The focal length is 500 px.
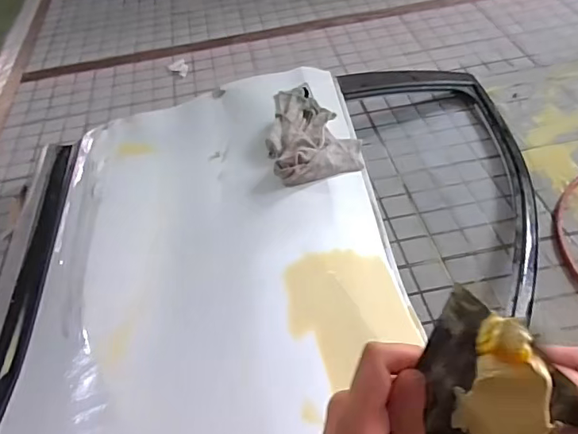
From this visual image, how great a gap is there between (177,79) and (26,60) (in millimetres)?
928

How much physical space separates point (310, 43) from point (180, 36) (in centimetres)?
66.7

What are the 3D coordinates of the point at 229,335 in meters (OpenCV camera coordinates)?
(-0.110, 0.220, 0.930)

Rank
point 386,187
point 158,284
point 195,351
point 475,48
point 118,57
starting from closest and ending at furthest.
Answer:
point 195,351 → point 158,284 → point 386,187 → point 475,48 → point 118,57

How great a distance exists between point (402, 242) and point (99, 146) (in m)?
0.886

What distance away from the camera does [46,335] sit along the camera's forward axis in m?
0.990

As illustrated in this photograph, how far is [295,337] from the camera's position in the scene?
0.855 m

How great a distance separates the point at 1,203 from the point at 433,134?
138.0cm

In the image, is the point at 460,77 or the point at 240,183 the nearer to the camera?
the point at 240,183

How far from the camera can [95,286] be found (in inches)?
41.03

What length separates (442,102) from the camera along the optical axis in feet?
5.617

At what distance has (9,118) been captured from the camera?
198.7cm

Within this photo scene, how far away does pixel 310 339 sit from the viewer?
0.850 m

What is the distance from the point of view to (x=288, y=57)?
1.985 m

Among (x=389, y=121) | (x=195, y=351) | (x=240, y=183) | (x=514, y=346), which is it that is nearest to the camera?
(x=514, y=346)

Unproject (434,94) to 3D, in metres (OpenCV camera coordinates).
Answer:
(0.506, -0.426, 1.732)

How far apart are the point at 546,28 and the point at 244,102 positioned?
141.6cm

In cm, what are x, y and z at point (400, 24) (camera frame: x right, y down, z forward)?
(48.8, -84.3, 218.3)

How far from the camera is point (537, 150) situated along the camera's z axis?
4.861 feet

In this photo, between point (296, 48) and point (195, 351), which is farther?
point (296, 48)

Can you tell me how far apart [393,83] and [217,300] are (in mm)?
1102

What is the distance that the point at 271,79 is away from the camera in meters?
1.442

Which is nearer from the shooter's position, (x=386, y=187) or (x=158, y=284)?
(x=158, y=284)
